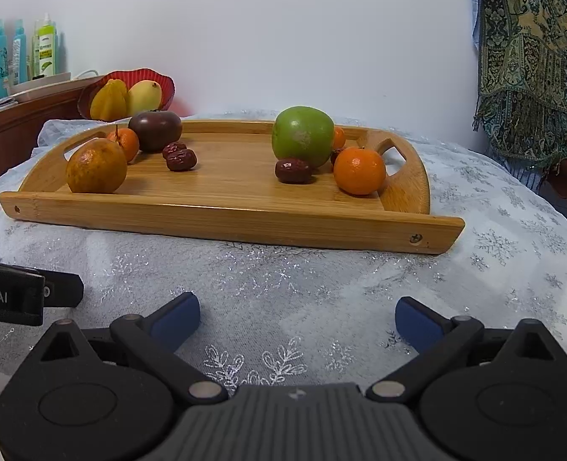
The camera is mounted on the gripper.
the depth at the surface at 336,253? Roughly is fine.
The depth is 0.19 metres.
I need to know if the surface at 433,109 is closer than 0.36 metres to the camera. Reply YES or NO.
NO
